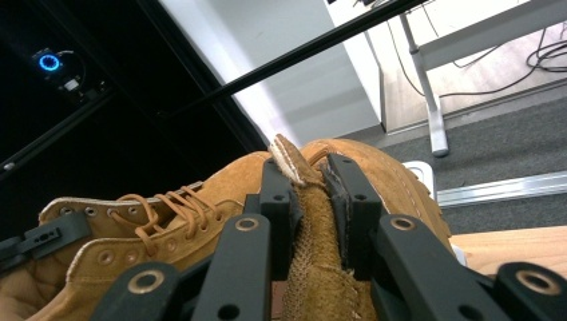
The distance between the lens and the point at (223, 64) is 5.1 ft.
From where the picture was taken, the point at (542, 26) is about 4.1 ft away.
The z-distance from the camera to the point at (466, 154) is 4.2 ft.
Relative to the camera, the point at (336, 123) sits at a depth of 5.8 ft.
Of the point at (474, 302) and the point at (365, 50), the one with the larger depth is the point at (365, 50).
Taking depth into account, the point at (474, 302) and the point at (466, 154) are 4.8 ft apart.
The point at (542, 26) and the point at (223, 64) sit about 4.8 ft from each other.
